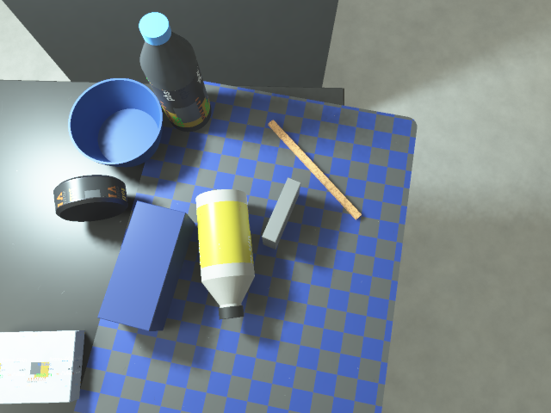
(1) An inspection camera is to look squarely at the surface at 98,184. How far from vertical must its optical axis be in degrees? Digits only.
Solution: 33
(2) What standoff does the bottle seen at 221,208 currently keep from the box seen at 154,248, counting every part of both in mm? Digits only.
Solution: 8
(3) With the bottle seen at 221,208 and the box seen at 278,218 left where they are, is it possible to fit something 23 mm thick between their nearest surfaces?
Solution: No.
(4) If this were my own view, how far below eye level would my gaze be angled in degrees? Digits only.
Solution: 75
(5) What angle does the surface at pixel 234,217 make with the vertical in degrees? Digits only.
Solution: 59
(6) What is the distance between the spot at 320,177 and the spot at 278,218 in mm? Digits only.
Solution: 103
